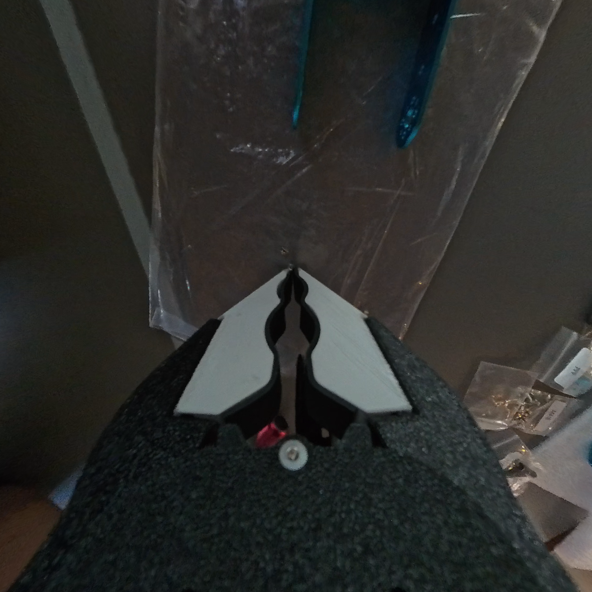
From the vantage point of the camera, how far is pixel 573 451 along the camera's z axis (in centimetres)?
20.7

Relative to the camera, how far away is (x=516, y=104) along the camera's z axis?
0.13 m

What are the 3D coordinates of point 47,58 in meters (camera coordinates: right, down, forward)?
(-0.120, -0.115, 0.120)

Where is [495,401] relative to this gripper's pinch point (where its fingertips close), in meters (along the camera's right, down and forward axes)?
(0.152, 0.095, 0.036)

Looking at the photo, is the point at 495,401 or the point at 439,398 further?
the point at 495,401

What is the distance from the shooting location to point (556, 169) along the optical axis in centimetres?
13.7

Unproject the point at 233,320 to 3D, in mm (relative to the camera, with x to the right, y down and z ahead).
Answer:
(-24, 9, 94)

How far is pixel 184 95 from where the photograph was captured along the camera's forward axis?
12.5 cm

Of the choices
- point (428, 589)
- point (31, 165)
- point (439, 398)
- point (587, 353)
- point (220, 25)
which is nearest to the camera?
point (428, 589)

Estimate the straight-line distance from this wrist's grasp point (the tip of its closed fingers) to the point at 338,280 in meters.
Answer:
0.03

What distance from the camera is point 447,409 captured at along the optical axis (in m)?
0.06

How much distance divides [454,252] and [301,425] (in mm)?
167

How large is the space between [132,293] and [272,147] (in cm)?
12.6

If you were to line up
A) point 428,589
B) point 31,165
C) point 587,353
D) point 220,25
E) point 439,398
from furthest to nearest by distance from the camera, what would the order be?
1. point 587,353
2. point 31,165
3. point 220,25
4. point 439,398
5. point 428,589

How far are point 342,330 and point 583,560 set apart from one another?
0.38m

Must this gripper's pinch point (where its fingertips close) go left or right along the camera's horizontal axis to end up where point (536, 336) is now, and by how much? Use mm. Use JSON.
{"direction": "right", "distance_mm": 169}

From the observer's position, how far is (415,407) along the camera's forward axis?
6.4 cm

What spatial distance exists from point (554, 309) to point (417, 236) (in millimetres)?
110

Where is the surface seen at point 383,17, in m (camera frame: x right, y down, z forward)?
(0.040, -0.129, 0.115)

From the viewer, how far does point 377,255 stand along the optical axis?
0.507ft

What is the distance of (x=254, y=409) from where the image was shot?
0.07 m

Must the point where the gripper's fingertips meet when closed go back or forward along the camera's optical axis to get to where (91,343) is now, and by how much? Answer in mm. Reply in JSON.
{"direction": "forward", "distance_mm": 24}

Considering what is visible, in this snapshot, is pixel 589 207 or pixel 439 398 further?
pixel 589 207

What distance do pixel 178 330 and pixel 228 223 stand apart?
0.08 meters

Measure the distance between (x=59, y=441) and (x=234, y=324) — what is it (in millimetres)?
239

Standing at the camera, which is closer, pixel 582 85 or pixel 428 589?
pixel 428 589

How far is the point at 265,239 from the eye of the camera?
15.1 centimetres
